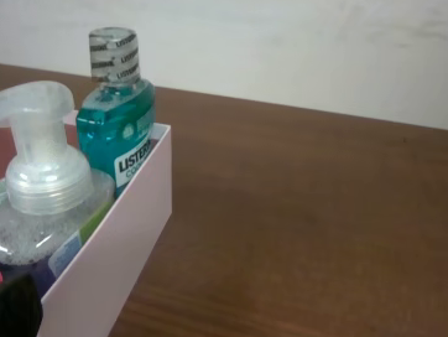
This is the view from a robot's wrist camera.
### Tell the distance of the fingers tips to the blue mouthwash bottle at <115, 118>. Report lengths in m. Round it.
around 0.19 m

